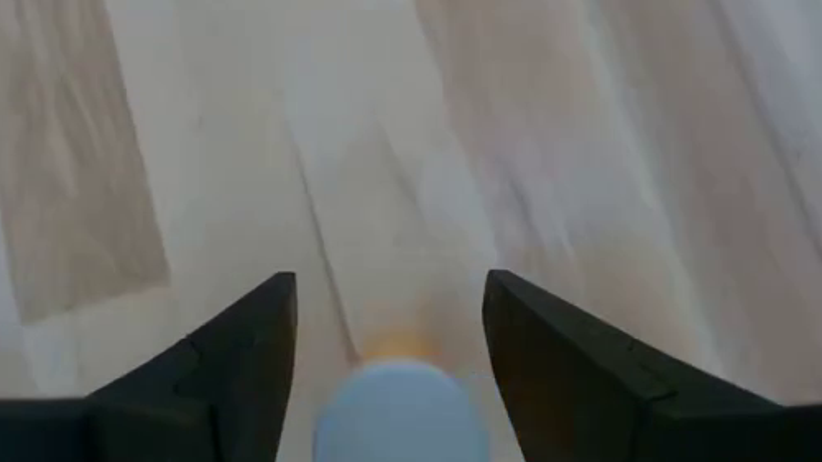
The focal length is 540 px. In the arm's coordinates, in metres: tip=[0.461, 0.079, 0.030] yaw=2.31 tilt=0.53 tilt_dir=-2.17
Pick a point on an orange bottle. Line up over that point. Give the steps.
Orange bottle: pixel (398, 418)
Spot straight below the gripper: (401, 293)
Gap right in the image ≈ 0.002 m
Gap up in the image ≈ -0.019 m
Image right, in the arm's axes = (cos(yaw), sin(yaw)) = (cos(2.31), sin(2.31)) = (-0.674, 0.739)
Image up, in the arm's axes = (-sin(yaw), cos(yaw)) = (-0.739, -0.674)
Move = gap right × image right + gap up × image up = 0.002 × (-0.674, 0.739) + (-0.019) × (-0.739, -0.674) = (0.013, 0.014) m
New position = tip + move = (0.461, 0.079) + (0.013, 0.014) = (0.474, 0.093) m
Length of the move = √(0.013² + 0.014²) = 0.019 m
Lined up before moving (within 0.02 m)? 0.019 < 0.02, so yes
